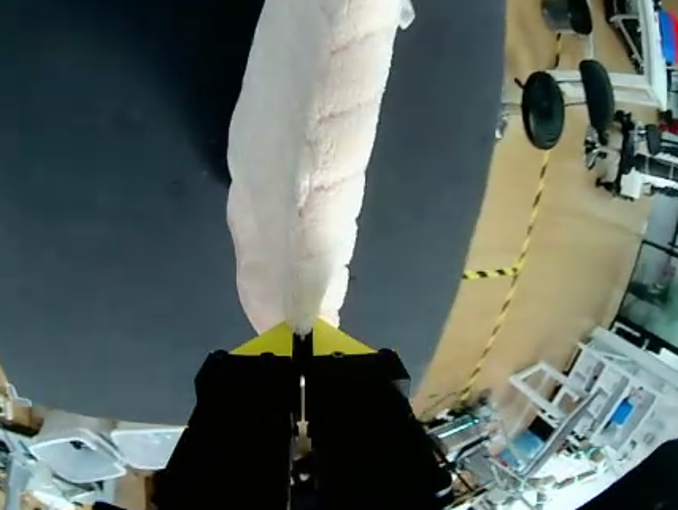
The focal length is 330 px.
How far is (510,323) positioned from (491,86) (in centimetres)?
190.5

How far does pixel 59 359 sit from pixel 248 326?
0.264 meters

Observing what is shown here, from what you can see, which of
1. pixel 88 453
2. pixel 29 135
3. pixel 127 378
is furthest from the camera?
pixel 88 453

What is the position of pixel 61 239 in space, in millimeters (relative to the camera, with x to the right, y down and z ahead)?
(-288, -5, 262)

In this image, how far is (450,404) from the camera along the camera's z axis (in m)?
2.007

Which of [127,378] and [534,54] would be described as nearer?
[127,378]

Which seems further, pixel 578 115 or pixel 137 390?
pixel 578 115

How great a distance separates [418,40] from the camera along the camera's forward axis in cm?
33.4

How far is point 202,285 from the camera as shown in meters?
0.344

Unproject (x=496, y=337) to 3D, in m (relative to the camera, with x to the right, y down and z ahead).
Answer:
(0.996, 0.546, 1.918)

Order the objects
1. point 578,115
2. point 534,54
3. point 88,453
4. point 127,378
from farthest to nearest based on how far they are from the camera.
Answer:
point 578,115 > point 534,54 > point 88,453 > point 127,378

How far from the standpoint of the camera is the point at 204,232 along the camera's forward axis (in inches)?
12.72

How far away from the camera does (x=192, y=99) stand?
0.269m

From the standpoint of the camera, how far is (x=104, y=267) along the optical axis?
11.50 inches

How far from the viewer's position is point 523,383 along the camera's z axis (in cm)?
218.6

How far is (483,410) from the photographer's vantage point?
6.951 feet

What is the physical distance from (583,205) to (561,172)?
49.3cm

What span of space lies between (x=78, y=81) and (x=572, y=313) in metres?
3.267

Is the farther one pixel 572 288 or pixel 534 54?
pixel 572 288

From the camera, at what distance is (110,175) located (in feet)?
0.863

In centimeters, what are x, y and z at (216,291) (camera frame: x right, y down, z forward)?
(-13.4, 4.3, 35.3)

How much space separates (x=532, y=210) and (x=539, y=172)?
0.213 meters

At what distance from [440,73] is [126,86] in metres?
0.361
